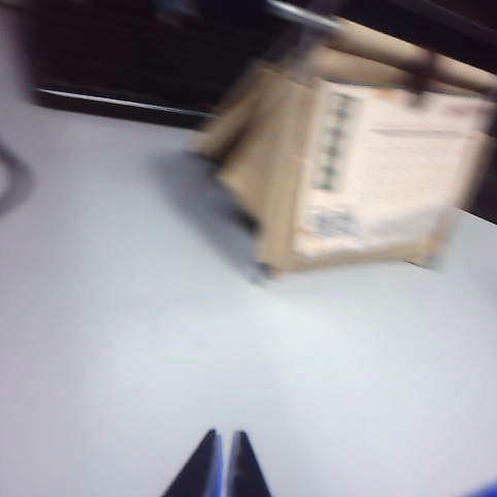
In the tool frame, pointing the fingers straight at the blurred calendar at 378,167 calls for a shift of 8.1 cm right and 3.0 cm down.
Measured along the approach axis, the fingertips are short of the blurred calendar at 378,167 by 25.2 cm.
